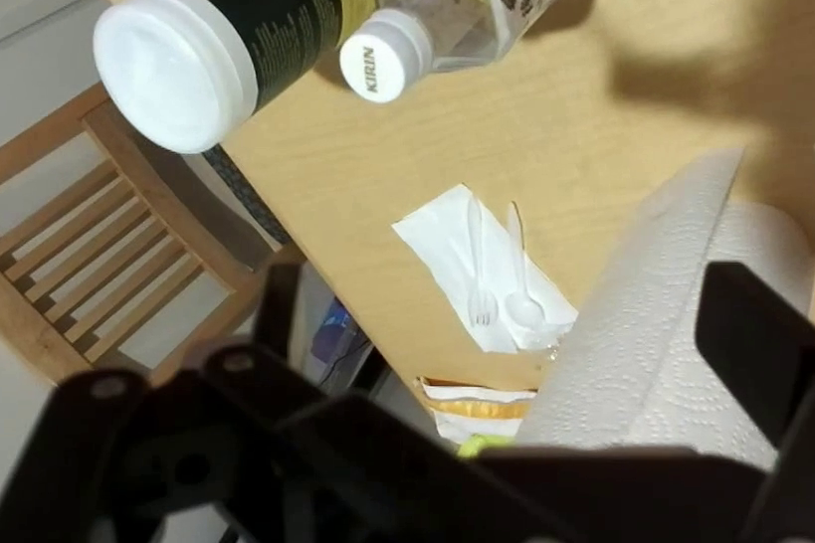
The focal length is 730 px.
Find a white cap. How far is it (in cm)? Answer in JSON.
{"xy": [386, 52], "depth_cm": 27.2}
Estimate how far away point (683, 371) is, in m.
0.34
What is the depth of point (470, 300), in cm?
66.8
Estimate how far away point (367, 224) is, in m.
0.68
